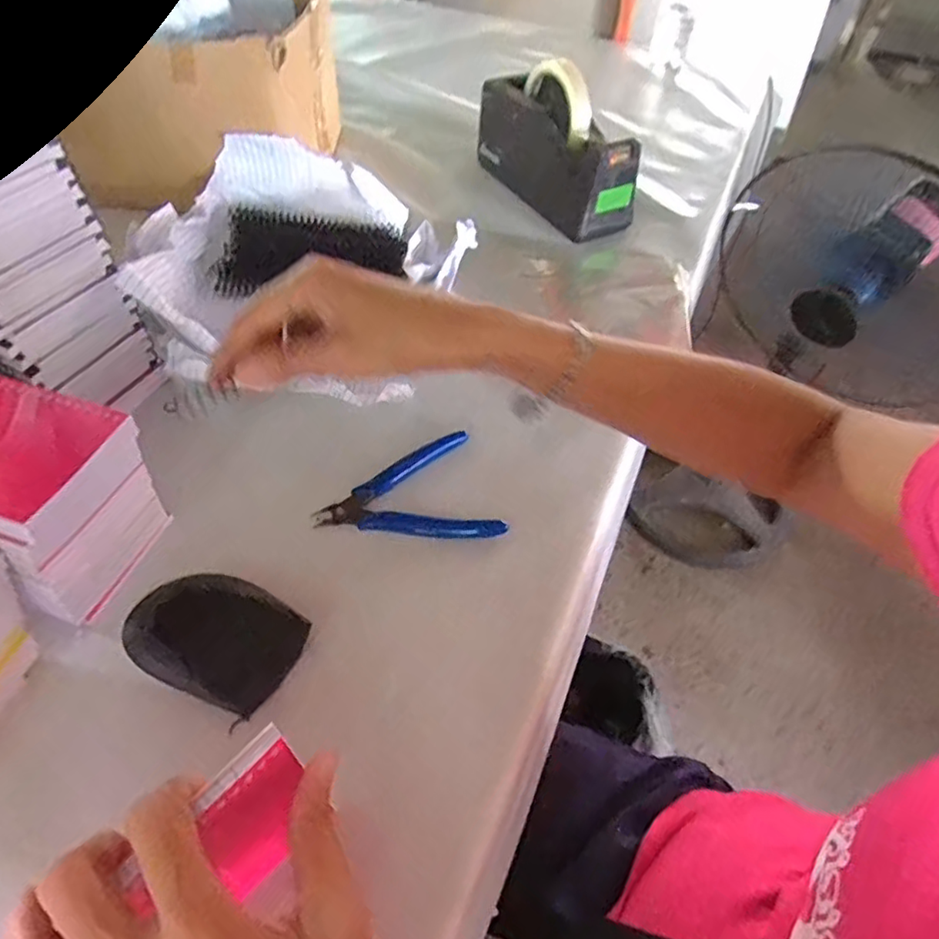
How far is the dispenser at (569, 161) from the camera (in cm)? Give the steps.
Edges: (568, 60), (568, 239)
Real size ≈ 18.5 cm
Apparent size = 239 − 60 = 179 px
Focal length ≈ 620 px
Depth = focal length × real size / apparent size = 620 × 18.5 / 179 = 64.1 cm
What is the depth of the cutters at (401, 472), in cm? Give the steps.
Edges: (318, 510), (461, 446)
Real size ≈ 10.6 cm
Apparent size = √((461 − 318)² + (510 − 446)²) = 157 px
Depth = focal length × real size / apparent size = 620 × 10.6 / 157 = 41.9 cm
